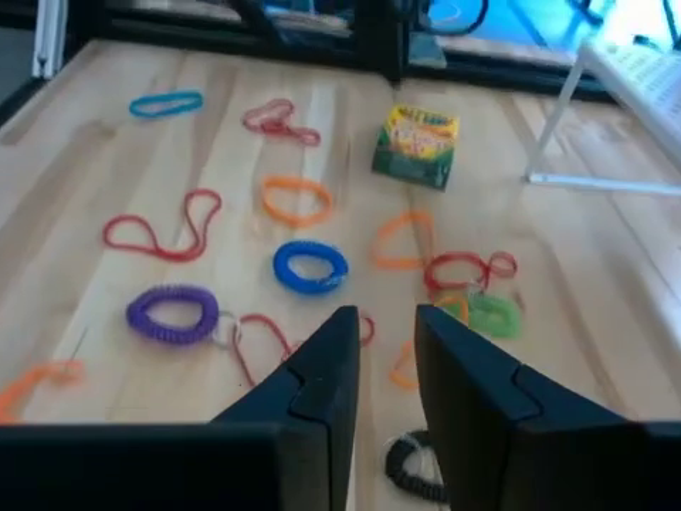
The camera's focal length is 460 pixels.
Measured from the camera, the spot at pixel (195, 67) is fifty-five centimetres away.
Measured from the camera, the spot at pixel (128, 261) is thirty-three centimetres away.
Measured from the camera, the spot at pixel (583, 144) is fifty-four centimetres away.
